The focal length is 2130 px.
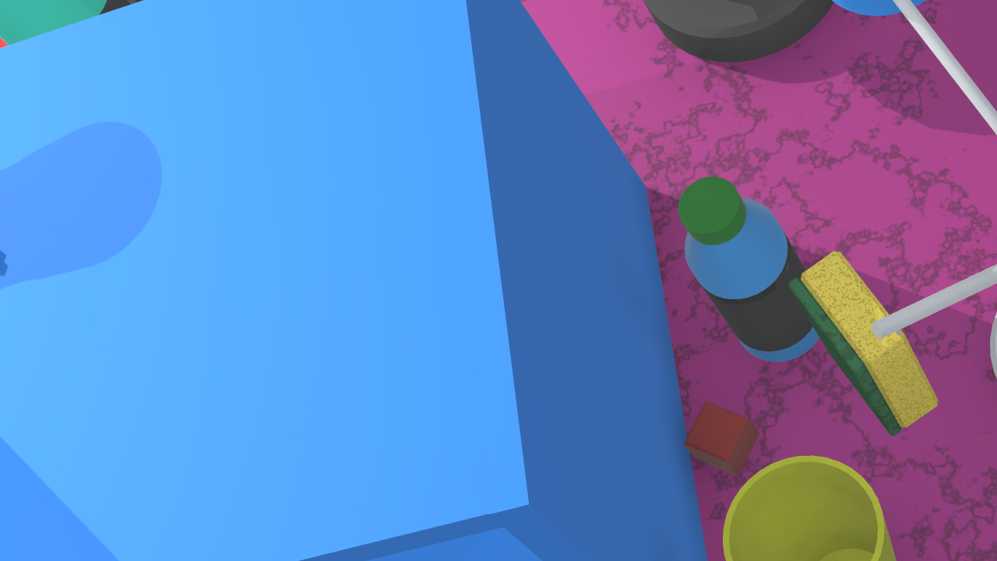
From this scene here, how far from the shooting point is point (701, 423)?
1089 millimetres

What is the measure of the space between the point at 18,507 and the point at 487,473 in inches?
8.39

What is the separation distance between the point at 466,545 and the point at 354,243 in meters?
0.278

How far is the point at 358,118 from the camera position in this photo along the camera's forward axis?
0.918 m

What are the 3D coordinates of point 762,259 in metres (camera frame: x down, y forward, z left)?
(-0.010, 1.027, -0.128)

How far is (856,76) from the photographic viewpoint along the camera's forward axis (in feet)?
3.834

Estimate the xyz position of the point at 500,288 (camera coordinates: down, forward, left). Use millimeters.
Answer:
(3, 856, -1)

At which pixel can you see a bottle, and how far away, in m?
[745, 269], 1.026 m

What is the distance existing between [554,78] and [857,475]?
0.801 ft

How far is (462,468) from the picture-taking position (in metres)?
0.830

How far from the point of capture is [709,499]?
1.098m

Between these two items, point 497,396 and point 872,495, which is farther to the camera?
point 872,495

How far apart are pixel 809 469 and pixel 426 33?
0.268m

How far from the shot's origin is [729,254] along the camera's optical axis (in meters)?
1.019

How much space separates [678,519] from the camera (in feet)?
3.431

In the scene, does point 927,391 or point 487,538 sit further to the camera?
point 487,538

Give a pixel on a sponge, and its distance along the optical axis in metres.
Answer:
(858,346), 0.939 metres

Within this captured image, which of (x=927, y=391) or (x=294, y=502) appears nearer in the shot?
(x=294, y=502)

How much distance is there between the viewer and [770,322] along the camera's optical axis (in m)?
1.071
